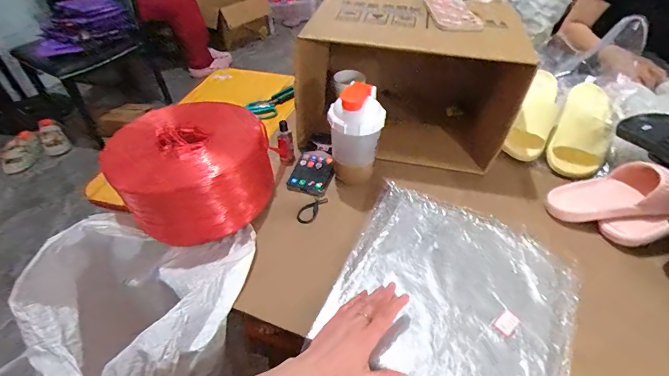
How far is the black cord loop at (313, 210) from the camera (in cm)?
66.5
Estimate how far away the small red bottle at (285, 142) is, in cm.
74.6
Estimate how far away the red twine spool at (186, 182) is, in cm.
64.6
